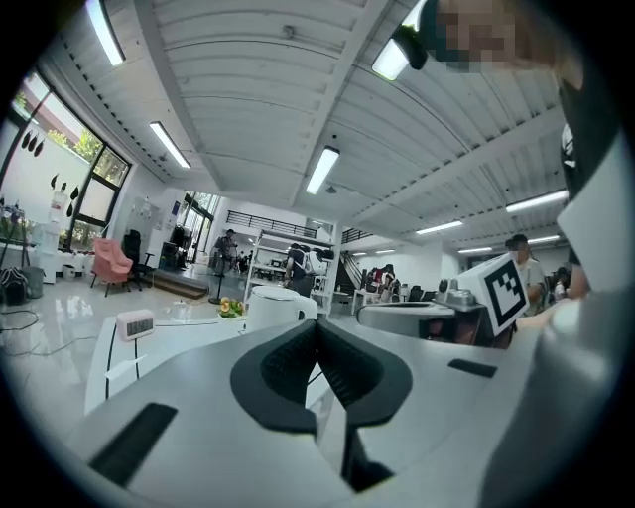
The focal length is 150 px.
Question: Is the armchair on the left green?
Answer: No, it's pink.

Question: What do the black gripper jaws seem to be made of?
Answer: They seem to be made of rubber or flexible plastic.

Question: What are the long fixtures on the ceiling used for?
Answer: Lighting the room

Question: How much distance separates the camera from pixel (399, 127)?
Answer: around 1.34 m

